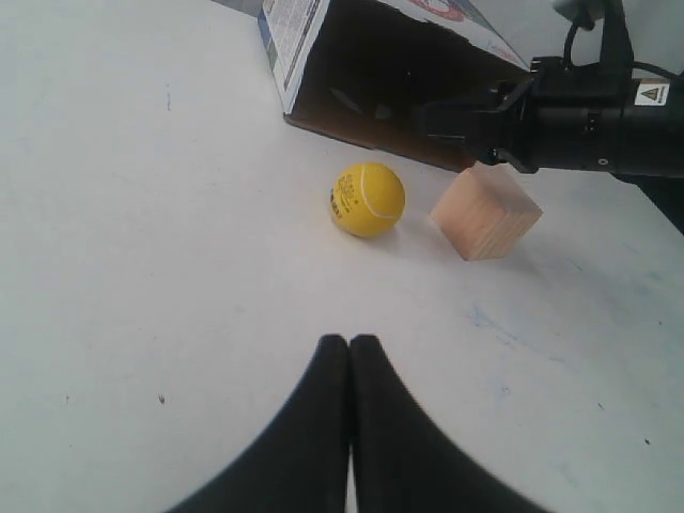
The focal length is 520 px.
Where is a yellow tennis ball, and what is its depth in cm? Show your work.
Pixel: (367, 197)
Edge pixels: (340, 227), (394, 173)
Apparent span = sqrt((394 - 340)^2 + (227 - 173)^2) = 76 px
Physical span: about 5.8 cm
Distance = focal length * physical span / apparent span = 520 * 5.8 / 76 = 39.7 cm
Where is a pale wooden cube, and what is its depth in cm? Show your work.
Pixel: (483, 213)
Edge pixels: (458, 176), (512, 246)
Apparent span = sqrt((512 - 458)^2 + (246 - 176)^2) = 88 px
Physical span: about 8.2 cm
Distance = focal length * physical span / apparent span = 520 * 8.2 / 88 = 48.5 cm
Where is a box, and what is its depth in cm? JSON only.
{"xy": [355, 63], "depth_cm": 48.2}
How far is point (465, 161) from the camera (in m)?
0.613
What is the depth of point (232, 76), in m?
0.530
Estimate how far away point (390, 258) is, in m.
0.417
